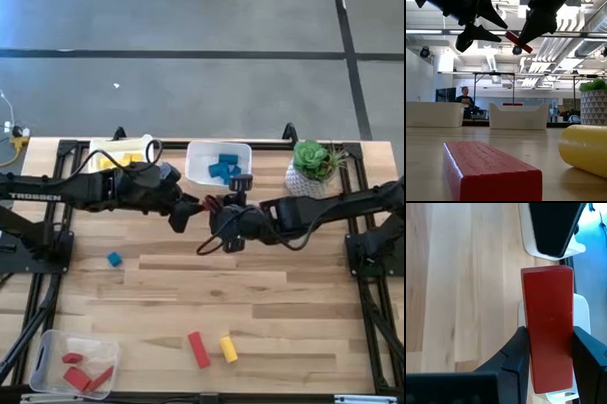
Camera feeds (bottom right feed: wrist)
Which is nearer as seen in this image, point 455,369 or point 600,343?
point 600,343

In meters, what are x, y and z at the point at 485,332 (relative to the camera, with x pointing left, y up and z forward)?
(0.035, -0.051, 0.325)

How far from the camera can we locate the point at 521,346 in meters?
0.080

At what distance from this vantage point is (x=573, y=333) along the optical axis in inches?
3.62

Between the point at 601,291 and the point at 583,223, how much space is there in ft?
3.506

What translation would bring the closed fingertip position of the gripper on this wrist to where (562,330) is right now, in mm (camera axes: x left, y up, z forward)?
(-4, 4, -13)

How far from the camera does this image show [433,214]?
31.4 centimetres

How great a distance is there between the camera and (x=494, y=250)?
0.371 metres

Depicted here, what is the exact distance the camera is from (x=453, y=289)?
308mm

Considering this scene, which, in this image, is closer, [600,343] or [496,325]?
[600,343]

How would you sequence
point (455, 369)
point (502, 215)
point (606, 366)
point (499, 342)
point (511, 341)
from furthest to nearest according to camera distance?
point (502, 215) → point (499, 342) → point (455, 369) → point (511, 341) → point (606, 366)

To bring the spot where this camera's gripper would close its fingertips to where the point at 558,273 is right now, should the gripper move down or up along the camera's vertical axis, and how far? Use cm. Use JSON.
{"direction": "up", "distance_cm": 3.3}

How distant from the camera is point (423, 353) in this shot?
0.873 feet

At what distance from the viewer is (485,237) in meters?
0.364

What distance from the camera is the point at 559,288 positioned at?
0.086 m

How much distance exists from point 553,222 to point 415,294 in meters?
0.249

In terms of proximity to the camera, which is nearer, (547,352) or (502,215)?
(547,352)

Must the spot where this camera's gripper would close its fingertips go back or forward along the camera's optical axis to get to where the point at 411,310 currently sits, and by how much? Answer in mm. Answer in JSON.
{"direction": "forward", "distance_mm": 162}

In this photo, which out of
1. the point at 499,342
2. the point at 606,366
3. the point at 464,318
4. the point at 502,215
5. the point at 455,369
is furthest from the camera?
the point at 502,215

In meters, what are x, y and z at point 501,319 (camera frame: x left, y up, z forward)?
(0.009, -0.030, 0.349)

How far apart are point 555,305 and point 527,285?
1.8cm

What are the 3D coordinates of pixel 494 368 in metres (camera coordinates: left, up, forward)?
(0.004, -0.022, 0.062)

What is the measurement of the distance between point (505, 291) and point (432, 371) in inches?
7.28

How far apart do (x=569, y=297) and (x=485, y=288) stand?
265 millimetres

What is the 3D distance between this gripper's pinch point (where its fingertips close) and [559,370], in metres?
0.021

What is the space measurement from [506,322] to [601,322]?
2.397m

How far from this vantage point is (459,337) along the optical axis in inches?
11.75
